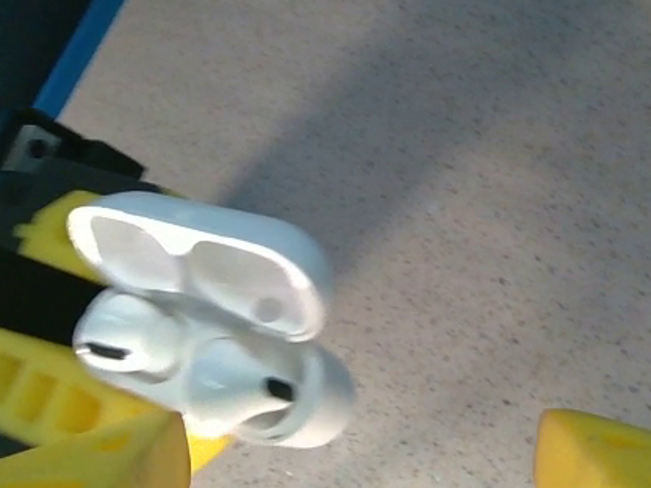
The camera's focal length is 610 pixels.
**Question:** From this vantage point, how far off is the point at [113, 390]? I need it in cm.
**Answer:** around 13.2 cm

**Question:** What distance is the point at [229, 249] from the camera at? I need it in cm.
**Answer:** around 11.2 cm

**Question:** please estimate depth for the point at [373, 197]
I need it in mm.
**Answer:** around 453 mm

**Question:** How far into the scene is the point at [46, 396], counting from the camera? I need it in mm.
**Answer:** around 138 mm

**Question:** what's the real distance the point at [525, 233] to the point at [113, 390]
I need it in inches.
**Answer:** around 12.3 in

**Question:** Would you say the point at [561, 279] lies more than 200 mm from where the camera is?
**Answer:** yep

